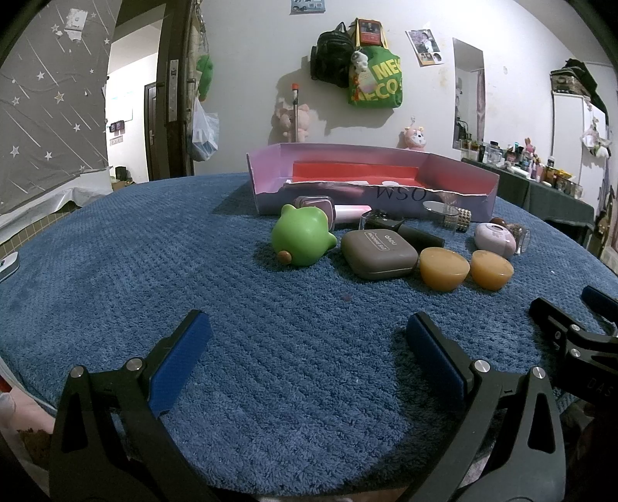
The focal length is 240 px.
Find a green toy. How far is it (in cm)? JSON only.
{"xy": [301, 238], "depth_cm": 15.5}
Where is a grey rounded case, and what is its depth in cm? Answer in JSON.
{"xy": [378, 253], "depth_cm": 14.9}
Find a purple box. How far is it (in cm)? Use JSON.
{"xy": [458, 184], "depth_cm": 33.5}
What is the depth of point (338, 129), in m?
1.326
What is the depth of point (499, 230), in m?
0.174
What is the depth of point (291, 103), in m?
1.219
